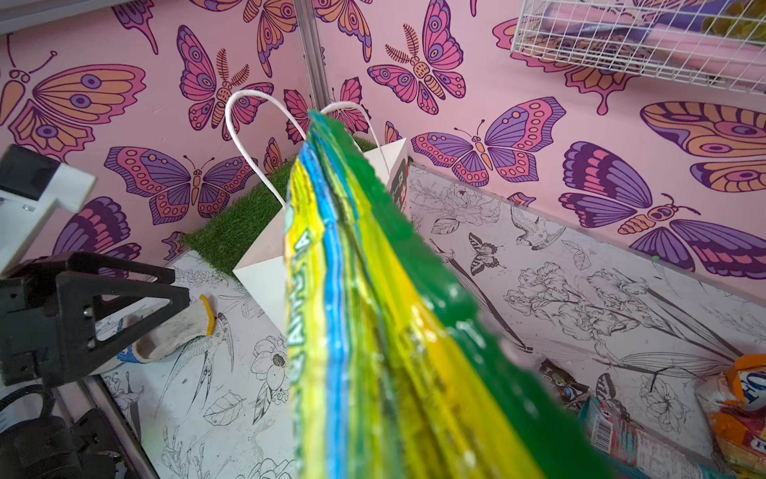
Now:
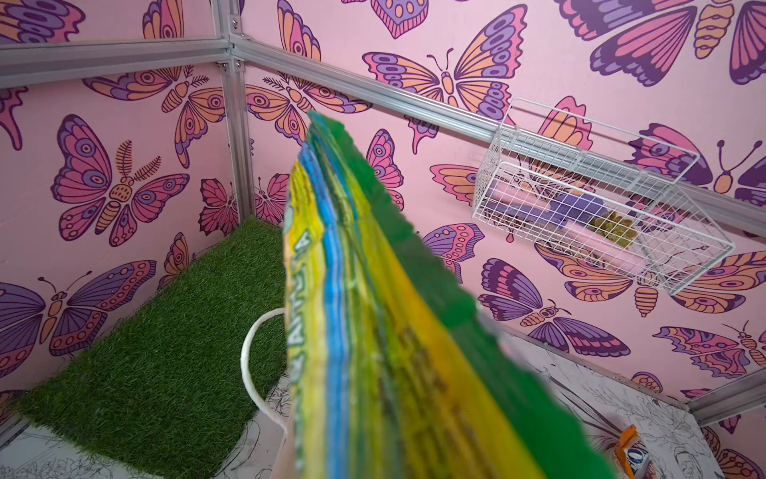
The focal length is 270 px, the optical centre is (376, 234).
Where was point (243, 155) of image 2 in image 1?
[317, 66]
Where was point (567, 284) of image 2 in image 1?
[696, 168]
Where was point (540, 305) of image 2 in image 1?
[648, 204]
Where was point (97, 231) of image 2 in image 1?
[213, 126]
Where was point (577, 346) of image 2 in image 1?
[709, 262]
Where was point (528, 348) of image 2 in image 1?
[624, 259]
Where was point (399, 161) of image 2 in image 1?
[457, 32]
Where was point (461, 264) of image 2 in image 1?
[536, 154]
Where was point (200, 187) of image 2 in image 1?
[284, 97]
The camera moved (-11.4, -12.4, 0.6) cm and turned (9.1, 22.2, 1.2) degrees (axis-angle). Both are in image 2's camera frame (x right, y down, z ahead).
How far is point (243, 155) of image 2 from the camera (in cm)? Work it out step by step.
In image 1: (317, 66)
Lens distortion: small, but non-square pixels can throw off triangulation
Estimated depth ≈ 64.9 cm
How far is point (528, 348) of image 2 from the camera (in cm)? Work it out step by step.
In image 1: (624, 259)
Lens distortion: small, but non-square pixels can throw off triangulation
Estimated depth ≈ 63.3 cm
